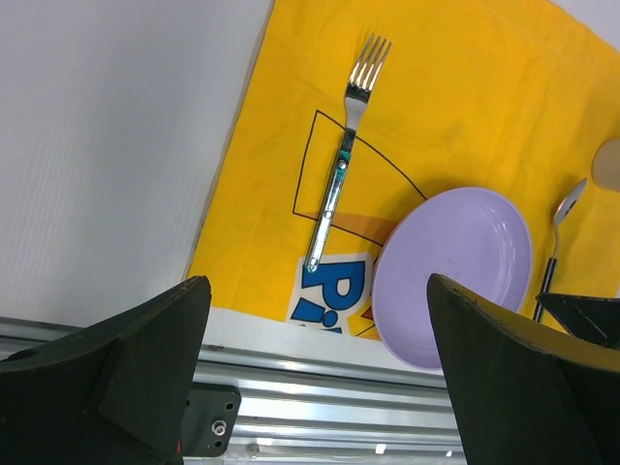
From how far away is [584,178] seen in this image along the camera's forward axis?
1.473ft

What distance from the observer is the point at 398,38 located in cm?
33.8

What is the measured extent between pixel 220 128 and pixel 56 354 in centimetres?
25.8

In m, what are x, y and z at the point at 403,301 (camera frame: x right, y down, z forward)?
(0.093, 0.072, 0.397)

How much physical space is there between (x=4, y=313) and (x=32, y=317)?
1.8 cm

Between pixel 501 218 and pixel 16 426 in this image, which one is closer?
pixel 16 426

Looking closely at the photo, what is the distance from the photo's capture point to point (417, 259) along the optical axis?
1.284 feet

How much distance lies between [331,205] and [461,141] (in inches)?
6.10

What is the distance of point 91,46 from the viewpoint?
0.871 ft

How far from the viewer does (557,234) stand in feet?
1.48

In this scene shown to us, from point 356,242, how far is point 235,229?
0.12m

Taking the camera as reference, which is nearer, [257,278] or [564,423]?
[564,423]

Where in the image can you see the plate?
(454, 276)

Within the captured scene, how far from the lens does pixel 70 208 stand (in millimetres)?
283

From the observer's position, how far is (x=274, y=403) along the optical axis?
37.7 cm

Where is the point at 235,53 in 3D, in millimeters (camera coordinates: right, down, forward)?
(-63, -142, 297)

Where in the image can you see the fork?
(341, 166)

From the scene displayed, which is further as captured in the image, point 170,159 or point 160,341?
point 170,159

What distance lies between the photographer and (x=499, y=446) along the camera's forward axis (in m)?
0.09
